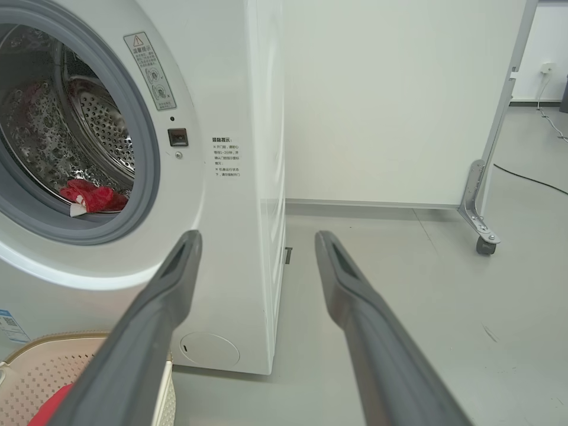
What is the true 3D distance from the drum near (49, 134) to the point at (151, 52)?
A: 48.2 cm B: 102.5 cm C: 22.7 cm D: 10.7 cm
A
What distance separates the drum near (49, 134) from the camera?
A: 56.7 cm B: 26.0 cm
A
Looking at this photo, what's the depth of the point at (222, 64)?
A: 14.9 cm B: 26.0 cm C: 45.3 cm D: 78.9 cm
B
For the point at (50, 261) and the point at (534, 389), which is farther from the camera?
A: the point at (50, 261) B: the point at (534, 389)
B
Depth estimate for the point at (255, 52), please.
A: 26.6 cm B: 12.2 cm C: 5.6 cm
A
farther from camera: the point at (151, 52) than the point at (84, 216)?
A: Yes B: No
B
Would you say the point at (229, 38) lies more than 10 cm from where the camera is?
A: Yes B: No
A
